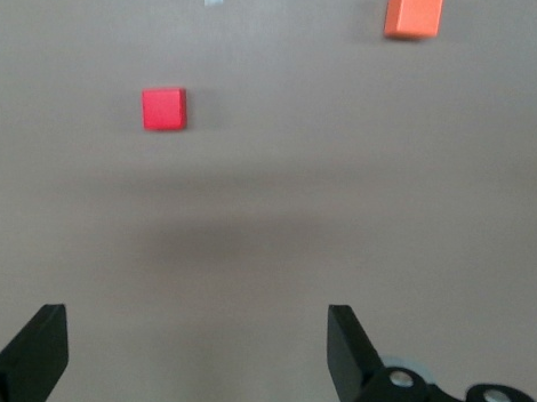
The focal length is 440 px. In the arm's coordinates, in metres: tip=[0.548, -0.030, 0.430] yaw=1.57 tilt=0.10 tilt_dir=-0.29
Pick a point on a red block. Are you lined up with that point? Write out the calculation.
Red block: at (163, 109)
Spot straight below the gripper: (228, 133)
Offset right in the image ≈ -0.077 m
Offset up in the image ≈ 0.039 m
Image right, in the arm's axes = (cos(yaw), sin(yaw)) = (cos(1.57), sin(1.57)) = (0.001, 1.000)
Image up, in the arm's axes = (-sin(yaw), cos(yaw)) = (-1.000, 0.001)
Move = offset right × image right + offset up × image up = -0.077 × (0.001, 1.000) + 0.039 × (-1.000, 0.001) = (-0.039, -0.077) m
Target = tip + move = (0.548, -0.030) + (-0.039, -0.077) = (0.509, -0.107) m
Length of the move = √((-0.039)² + (-0.077)²) = 0.086 m
Lined up (within 0.02 m)? 0.086 ≥ 0.02, so no
